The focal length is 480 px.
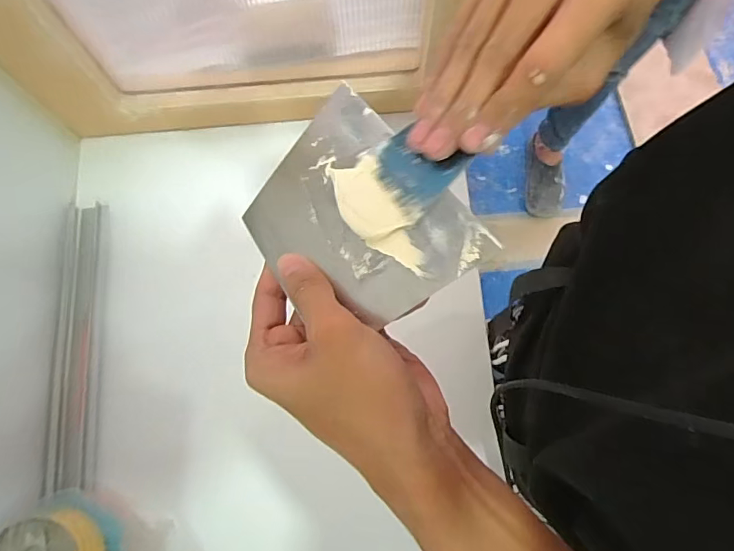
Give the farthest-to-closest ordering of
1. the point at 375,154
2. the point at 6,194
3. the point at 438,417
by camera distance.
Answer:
the point at 6,194 → the point at 375,154 → the point at 438,417

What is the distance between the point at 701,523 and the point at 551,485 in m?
0.077

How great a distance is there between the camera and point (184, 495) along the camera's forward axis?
0.521 m

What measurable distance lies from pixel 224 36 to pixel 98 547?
0.567 m

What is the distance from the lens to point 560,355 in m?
0.314

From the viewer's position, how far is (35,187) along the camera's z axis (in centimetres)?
59.0

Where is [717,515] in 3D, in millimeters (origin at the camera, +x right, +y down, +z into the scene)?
(170, 116, 234)

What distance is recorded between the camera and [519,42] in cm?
19.9

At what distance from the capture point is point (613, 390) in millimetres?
272

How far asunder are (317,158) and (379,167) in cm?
4.4

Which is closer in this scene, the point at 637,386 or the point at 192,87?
the point at 637,386

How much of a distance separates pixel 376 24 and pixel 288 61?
0.403 feet

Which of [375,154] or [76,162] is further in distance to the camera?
[76,162]

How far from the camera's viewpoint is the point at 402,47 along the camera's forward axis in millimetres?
602

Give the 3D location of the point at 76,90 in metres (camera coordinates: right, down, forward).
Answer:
(-0.338, -0.215, 0.561)

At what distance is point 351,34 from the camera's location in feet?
1.982

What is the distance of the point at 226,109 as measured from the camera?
61.0 cm

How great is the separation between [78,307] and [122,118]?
0.240 m

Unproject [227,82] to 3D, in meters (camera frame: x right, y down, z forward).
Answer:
(-0.173, -0.238, 0.598)

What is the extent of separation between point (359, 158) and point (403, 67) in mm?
400

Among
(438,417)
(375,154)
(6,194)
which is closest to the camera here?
(438,417)

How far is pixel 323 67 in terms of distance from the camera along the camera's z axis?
0.597 meters
